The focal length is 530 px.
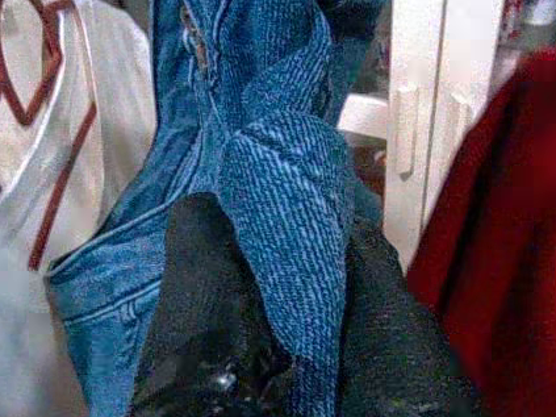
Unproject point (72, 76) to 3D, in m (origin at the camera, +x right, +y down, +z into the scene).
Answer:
(-0.122, -0.078, 0.305)

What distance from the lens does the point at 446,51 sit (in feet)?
2.124

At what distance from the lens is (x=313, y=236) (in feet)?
0.206

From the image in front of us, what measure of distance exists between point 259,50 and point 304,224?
36 mm

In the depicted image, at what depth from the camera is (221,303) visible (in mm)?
60

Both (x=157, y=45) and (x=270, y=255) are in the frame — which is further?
(x=157, y=45)

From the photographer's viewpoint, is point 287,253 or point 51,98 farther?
point 51,98

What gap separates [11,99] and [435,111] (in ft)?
1.860

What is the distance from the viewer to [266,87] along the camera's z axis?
81mm

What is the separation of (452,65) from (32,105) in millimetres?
529

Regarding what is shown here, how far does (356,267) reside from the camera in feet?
0.235

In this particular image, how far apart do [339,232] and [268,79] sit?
0.098 ft

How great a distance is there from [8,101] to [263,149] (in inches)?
8.86

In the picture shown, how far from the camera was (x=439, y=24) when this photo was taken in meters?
0.628

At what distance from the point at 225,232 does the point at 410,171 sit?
72.9cm

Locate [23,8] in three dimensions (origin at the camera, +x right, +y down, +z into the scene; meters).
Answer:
(-0.143, -0.112, 0.283)

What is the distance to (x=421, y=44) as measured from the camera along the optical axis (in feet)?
2.149

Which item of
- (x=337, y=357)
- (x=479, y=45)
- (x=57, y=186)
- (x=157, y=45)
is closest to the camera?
(x=337, y=357)

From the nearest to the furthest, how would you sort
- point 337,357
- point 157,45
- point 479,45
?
point 337,357
point 157,45
point 479,45

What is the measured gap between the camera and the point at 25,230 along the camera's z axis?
23.3 centimetres

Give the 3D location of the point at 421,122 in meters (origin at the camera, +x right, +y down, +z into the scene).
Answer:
(0.190, -0.114, 0.718)

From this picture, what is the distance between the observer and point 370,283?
0.069 m
